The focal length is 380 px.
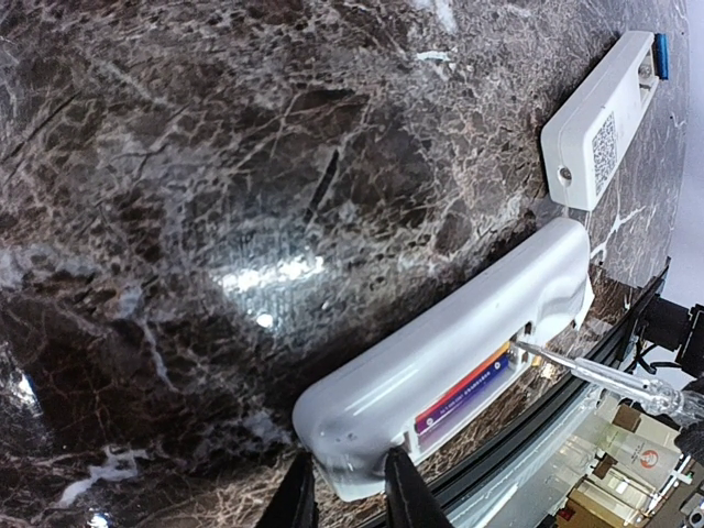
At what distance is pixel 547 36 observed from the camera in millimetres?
113

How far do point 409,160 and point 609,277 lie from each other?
24.1cm

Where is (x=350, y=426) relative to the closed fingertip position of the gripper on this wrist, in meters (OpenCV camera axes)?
(-0.001, -0.015, -0.007)

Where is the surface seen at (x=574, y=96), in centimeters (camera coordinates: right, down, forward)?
(9.3, -6.8, 12.1)

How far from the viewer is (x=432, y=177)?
0.325 ft

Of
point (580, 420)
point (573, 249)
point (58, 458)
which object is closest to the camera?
point (58, 458)

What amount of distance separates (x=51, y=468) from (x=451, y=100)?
139mm

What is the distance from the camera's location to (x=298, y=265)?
8.4 centimetres

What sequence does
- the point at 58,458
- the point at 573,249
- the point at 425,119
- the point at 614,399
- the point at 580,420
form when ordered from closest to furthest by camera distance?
the point at 58,458 < the point at 425,119 < the point at 573,249 < the point at 580,420 < the point at 614,399

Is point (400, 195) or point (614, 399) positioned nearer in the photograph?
point (400, 195)

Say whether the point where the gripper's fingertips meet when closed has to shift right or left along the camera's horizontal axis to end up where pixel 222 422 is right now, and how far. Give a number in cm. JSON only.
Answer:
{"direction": "left", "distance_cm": 3.2}

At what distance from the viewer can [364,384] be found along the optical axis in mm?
90

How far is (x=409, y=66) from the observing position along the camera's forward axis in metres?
0.08

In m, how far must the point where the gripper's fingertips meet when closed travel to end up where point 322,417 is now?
0.02

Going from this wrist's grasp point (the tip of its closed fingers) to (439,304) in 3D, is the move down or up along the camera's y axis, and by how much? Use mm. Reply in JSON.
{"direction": "up", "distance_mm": 43}

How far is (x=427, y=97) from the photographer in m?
0.09

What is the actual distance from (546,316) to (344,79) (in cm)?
10.3

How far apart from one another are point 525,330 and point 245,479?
0.330 ft

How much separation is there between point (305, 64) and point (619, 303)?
0.35 metres

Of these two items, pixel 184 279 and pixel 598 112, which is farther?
pixel 598 112

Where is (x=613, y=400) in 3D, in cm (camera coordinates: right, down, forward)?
(44.4, 22.2, 48.1)

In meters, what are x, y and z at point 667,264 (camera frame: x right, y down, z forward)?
(0.571, -0.002, 0.493)

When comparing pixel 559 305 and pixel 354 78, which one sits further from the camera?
pixel 559 305

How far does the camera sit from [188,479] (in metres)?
0.08

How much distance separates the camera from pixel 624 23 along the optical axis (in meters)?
0.16

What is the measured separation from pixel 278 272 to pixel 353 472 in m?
0.06

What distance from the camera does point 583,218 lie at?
0.17 meters
